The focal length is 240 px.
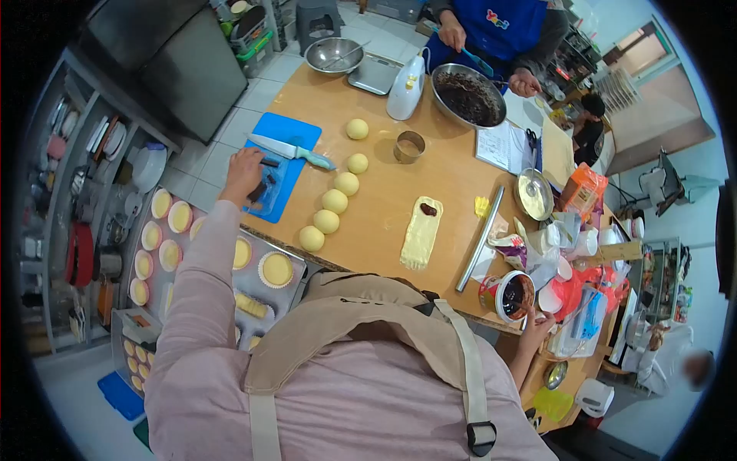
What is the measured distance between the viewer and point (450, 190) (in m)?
0.644

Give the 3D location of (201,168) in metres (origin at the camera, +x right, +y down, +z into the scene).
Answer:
(-1.133, -0.465, 1.194)

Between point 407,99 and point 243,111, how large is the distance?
1302 millimetres

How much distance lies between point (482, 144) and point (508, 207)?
22.0cm

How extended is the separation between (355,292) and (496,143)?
0.671m

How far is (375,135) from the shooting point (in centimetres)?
62.7

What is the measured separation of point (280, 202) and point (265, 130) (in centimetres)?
23.8

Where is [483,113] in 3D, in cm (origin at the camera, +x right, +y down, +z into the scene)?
(36.8, -42.1, 65.0)

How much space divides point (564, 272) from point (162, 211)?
1.277 m

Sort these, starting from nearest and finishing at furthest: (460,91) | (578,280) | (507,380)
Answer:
(507,380) < (578,280) < (460,91)

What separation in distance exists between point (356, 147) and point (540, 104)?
2.293 metres

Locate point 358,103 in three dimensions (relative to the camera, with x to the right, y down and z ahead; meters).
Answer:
(-0.048, -0.420, 0.643)

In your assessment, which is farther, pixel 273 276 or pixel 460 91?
pixel 460 91

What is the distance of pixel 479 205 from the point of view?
64.6cm

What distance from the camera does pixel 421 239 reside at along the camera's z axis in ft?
2.025

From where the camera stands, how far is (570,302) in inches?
21.91

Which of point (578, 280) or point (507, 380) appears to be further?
point (578, 280)

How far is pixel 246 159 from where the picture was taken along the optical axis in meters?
0.432

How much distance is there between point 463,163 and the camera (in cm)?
65.9

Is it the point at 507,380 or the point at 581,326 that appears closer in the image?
the point at 507,380

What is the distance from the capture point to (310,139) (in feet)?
1.953

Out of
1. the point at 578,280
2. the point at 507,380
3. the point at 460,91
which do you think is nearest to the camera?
the point at 507,380

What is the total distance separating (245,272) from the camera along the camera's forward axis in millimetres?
574
